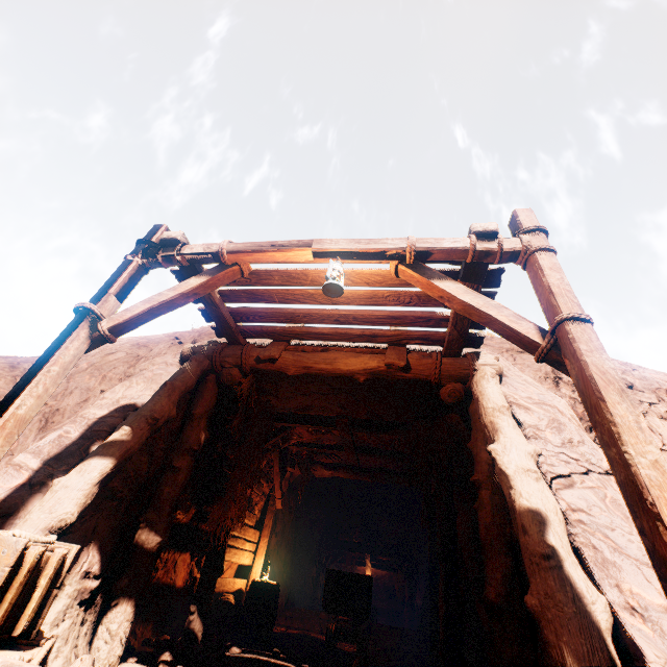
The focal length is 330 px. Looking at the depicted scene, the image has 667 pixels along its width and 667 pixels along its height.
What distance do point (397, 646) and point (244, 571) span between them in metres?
4.89

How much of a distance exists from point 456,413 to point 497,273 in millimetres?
2962

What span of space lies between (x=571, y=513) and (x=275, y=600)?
6422mm

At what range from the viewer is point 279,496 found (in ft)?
29.5

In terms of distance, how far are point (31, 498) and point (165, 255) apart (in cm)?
302

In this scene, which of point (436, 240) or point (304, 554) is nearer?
point (436, 240)

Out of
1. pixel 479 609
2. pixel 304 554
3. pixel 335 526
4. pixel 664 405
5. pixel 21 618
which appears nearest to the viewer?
pixel 21 618

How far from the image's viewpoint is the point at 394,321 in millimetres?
5141

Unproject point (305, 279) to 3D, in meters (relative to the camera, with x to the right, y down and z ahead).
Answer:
(-0.39, -0.76, 4.71)

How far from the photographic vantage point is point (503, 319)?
3152 millimetres

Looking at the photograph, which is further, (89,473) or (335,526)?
(335,526)

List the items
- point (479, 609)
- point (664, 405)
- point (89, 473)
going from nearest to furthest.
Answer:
point (89, 473) < point (664, 405) < point (479, 609)

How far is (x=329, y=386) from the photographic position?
660 cm

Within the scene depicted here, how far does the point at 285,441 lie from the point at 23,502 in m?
5.71

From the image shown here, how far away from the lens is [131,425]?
442cm

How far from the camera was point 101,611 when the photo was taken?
13.7 ft

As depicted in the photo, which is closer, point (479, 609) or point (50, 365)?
point (50, 365)

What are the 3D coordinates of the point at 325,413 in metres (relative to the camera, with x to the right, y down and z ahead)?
(-0.19, 1.90, 7.94)

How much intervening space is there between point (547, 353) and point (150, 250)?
15.3 ft

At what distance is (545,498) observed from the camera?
10.4 feet

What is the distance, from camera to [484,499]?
4.35 metres

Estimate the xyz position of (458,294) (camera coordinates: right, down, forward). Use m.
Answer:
(1.27, -0.40, 3.41)

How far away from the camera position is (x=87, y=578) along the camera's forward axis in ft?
12.5
